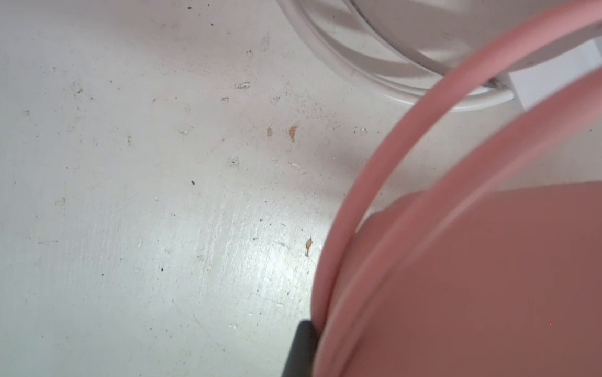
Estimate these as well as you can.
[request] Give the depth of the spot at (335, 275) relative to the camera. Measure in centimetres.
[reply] 8.7
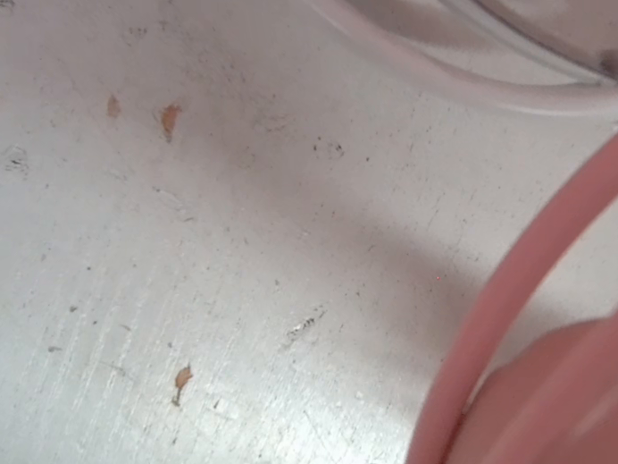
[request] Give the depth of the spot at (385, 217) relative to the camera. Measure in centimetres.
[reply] 15.9
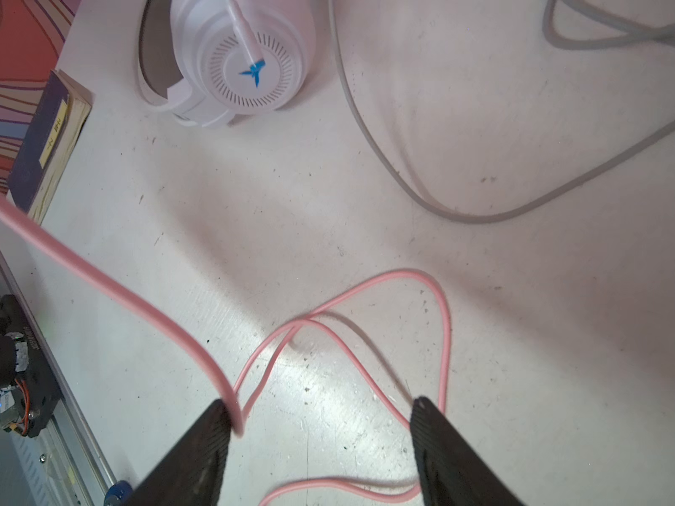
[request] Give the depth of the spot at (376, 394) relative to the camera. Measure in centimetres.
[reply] 19.5
